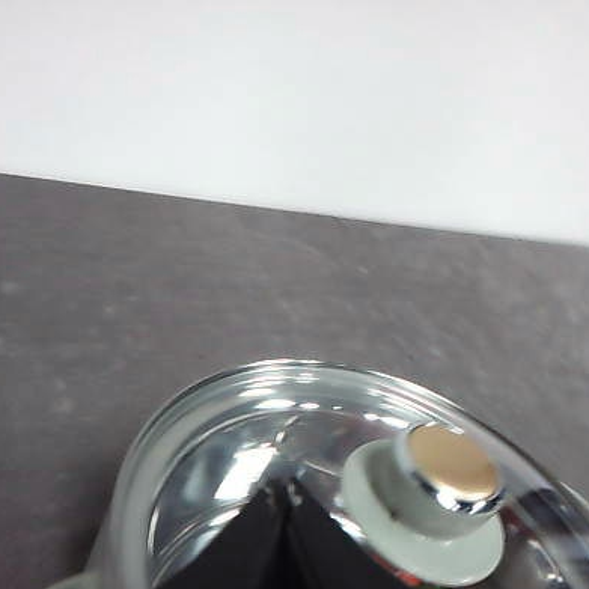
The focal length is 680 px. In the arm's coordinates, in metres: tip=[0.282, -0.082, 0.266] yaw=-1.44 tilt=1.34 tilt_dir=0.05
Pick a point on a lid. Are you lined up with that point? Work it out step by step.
Lid: at (240, 454)
Going straight down, the gripper lands: below the picture
Error right in the picture: about 0.021 m
Error up in the picture: about 0.164 m
Picture right, in the arm's axes = (cos(yaw), sin(yaw)) = (cos(-1.44), sin(-1.44)) = (0.130, -0.991)
Picture up, in the arm's axes = (-sin(yaw), cos(yaw)) = (0.991, 0.130)
Move = error right * picture right + error up * picture up = 0.021 * (0.130, -0.991) + 0.164 * (0.991, 0.130) = (0.165, 0.001) m
New position = tip + move = (0.282, -0.082) + (0.165, 0.001) = (0.447, -0.081) m
Length of the move = sqrt(0.165^2 + 0.001^2) = 0.165 m
Lined up (within 0.02 m)? 0.165 >= 0.02, so no
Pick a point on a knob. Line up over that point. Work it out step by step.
Knob: at (434, 497)
Going straight down, the gripper lands: below the picture
Error right in the picture: about 0.077 m
Error up in the picture: about 0.081 m
Picture right, in the arm's axes = (cos(yaw), sin(yaw)) = (cos(-1.44), sin(-1.44)) = (0.130, -0.991)
Picture up, in the arm's axes = (-sin(yaw), cos(yaw)) = (0.991, 0.130)
Move = error right * picture right + error up * picture up = 0.077 * (0.130, -0.991) + 0.081 * (0.991, 0.130) = (0.090, -0.066) m
New position = tip + move = (0.282, -0.082) + (0.090, -0.066) = (0.372, -0.148) m
Length of the move = sqrt(0.090^2 + (-0.066)^2) = 0.112 m
Lined up before moving (within 0.02 m)? 0.112 >= 0.02, so no
